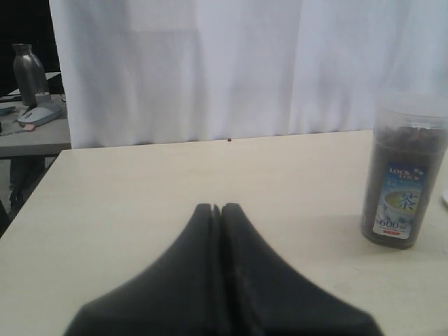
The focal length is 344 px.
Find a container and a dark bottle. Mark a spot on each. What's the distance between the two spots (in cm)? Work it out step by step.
Container: at (403, 175), depth ~ 36.3 cm
Dark bottle: at (30, 70), depth ~ 93.6 cm
Gap across the image ~ 74.5 cm
Depth gap = 93.6 - 36.3 = 57.3 cm
Straight-line distance = sqrt(gap across the image**2 + depth gap**2) = sqrt(74.5**2 + 57.3**2) = 94.0 cm
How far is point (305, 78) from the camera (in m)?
0.66
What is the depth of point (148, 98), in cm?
63.8
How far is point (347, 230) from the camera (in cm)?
43.9
